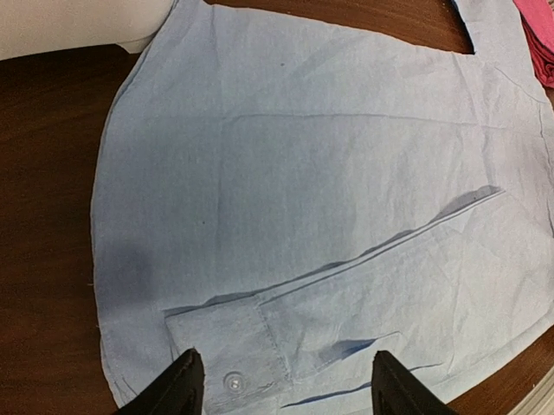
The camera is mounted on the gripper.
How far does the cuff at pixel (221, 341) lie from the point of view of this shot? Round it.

7 inches

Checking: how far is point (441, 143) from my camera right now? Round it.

9 inches

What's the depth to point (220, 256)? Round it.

7 inches

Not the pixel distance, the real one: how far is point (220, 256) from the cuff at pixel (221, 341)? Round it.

2 inches

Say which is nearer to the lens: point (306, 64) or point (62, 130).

point (62, 130)

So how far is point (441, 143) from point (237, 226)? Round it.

8 inches

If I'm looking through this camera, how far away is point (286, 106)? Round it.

8 inches

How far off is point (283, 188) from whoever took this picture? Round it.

7 inches

